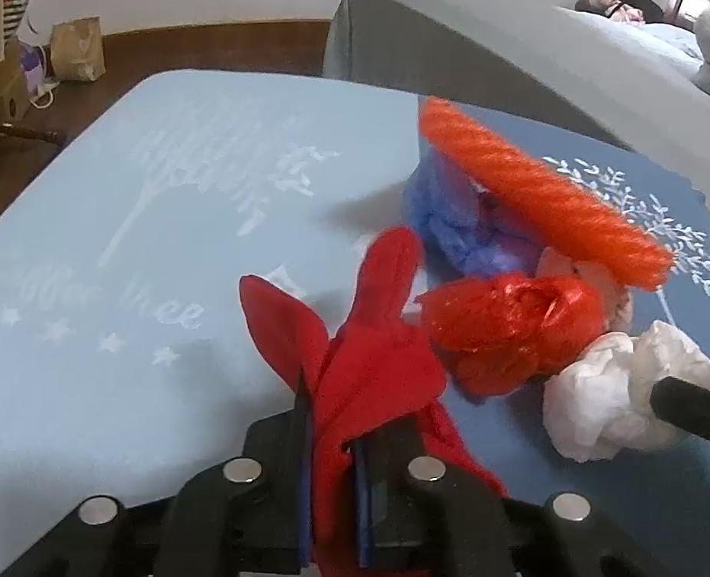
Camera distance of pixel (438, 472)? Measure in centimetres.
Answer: The camera is 7.8 cm from pixel (438, 472).
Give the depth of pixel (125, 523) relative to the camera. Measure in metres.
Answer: About 0.063 m from the camera.
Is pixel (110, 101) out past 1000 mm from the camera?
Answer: Yes
